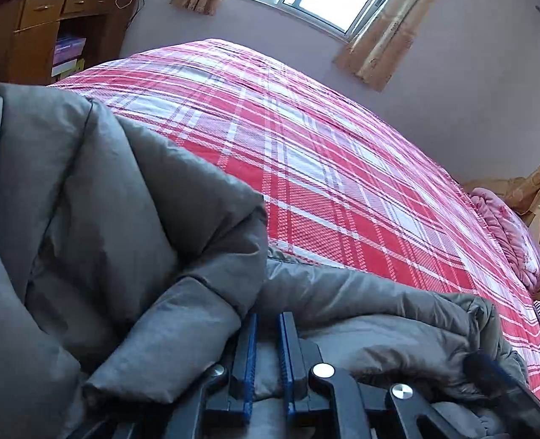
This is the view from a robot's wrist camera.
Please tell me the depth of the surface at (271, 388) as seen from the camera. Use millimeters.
74 mm

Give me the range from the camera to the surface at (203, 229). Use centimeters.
10 cm

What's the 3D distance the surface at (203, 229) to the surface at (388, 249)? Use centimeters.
18 cm

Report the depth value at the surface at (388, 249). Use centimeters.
22 cm

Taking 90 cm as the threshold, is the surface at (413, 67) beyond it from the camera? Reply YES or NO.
YES

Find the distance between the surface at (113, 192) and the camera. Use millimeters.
75 mm

